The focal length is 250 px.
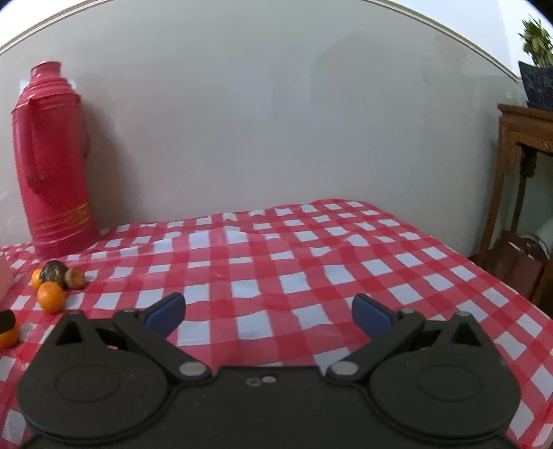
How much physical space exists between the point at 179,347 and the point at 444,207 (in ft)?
2.668

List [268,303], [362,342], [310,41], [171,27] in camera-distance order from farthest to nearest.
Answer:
[310,41] → [171,27] → [268,303] → [362,342]

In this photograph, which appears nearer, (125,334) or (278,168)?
(125,334)

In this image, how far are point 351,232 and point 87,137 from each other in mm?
540

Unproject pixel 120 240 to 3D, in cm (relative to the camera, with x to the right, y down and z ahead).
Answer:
(-26.8, 1.1, 40.9)

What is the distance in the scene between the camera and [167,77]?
41.3 cm

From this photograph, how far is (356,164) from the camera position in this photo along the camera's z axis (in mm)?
565

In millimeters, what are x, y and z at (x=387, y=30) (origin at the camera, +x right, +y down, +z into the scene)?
(300, -516, 447)

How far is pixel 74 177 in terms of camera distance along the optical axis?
1.139 ft

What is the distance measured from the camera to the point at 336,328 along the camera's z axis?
21.8cm

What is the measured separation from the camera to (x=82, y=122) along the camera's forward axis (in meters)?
0.357

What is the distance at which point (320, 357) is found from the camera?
0.618 ft

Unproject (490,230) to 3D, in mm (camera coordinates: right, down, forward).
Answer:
(736, -11, 623)

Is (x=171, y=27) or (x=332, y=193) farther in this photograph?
(x=332, y=193)

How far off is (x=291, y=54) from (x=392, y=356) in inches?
22.17

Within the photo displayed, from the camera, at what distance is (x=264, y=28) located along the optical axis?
0.410 meters

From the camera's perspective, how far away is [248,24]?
401 mm

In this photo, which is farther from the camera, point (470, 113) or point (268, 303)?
point (470, 113)

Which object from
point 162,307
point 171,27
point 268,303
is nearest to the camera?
point 162,307

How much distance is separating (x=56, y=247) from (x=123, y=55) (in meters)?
0.398

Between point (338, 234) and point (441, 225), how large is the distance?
0.539 m

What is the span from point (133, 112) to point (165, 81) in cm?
8.8

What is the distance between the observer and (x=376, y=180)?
23.30 inches
